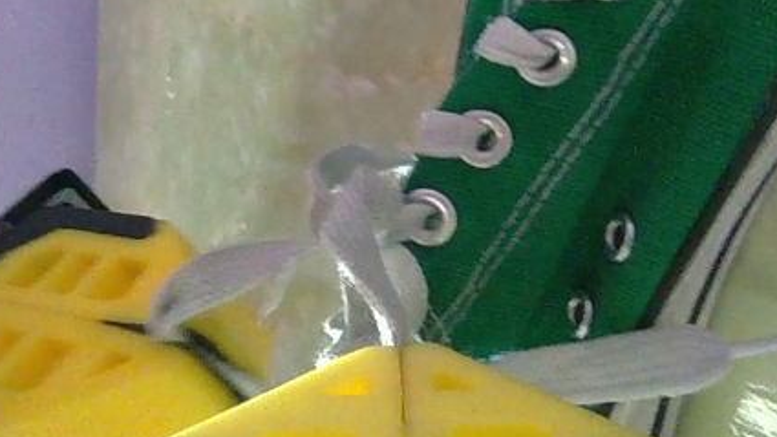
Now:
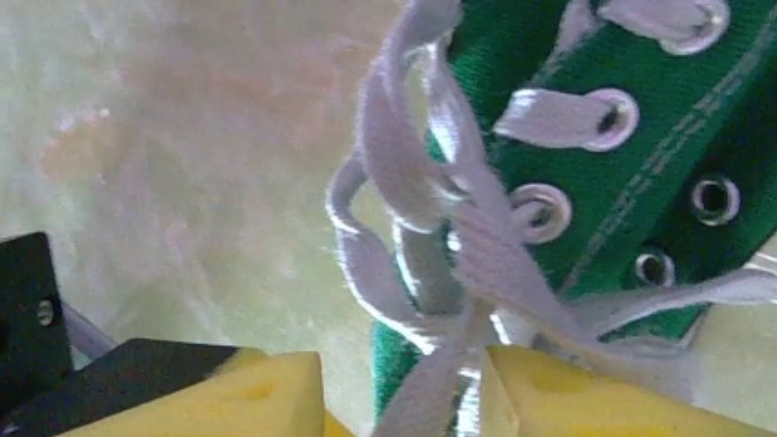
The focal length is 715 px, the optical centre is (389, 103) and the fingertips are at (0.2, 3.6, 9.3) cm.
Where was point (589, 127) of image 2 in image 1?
[468, 143]
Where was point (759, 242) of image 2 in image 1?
[655, 288]
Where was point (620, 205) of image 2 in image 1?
[512, 224]
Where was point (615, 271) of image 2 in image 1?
[522, 295]
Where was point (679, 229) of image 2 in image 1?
[595, 270]
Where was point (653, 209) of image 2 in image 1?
[553, 237]
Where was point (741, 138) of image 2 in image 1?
[630, 175]
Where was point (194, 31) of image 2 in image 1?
[306, 151]
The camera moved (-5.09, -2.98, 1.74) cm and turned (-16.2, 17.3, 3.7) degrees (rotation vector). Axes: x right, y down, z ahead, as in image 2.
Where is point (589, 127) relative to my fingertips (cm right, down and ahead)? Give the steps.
In image 1: (468, 143)
Lens distortion: small
With the camera's turn undone = (468, 143) rotated by (16.2, -17.3, -3.7) degrees = (244, -62)
Parallax in x = 244 − 589 = -345 px
Pixels from centre = 244 − 389 = -145 px
Depth = (focal length × move right − pixels from centre × move ahead) / parallax = (715 × (-5.09) − (-145) × 1.74) / (-345) = (-3639.35 − (-252.3)) / (-345) = -3387.05 / (-345) = 9.8 cm
Right of the camera = (x − centre x) × depth / focal length = (589 − 389) × 9.8 / 715 = 2.7 cm
Down from the camera = (y − centre y) × depth / focal length = (127 − 103) × 9.8 / 715 = 0.3 cm
From the fingertips = (right, down, depth) − fingertips = (2.7, 0.3, 9.8) − (0.2, 3.6, 9.3) = (2.5, -3.3, 0.5) cm
Is that point where the fingertips would close? no
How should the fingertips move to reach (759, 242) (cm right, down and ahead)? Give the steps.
In image 1: (655, 288)
Lens distortion: small
With the camera's turn undone = (655, 288) rotated by (16.2, -17.3, -3.7) degrees = (427, 66)
Parallax in x = 427 − 759 = -332 px
Pixels from centre = 427 − 389 = 38 px
Depth = (focal length × move right − pixels from centre × move ahead) / parallax = (715 × (-5.09) − 38 × 1.74) / (-332) = (-3639.35 − 66.12) / (-332) = -3705.47 / (-332) = 11.2 cm
Right of the camera = (x − centre x) × depth / focal length = (759 − 389) × 11.2 / 715 = 5.8 cm
Down from the camera = (y − centre y) × depth / focal length = (242 − 103) × 11.2 / 715 = 2.2 cm
From the fingertips = (right, down, depth) − fingertips = (5.8, 2.2, 11.2) − (0.2, 3.6, 9.3) = (5.6, -1.4, 1.9) cm
Is that point where the fingertips would close? no
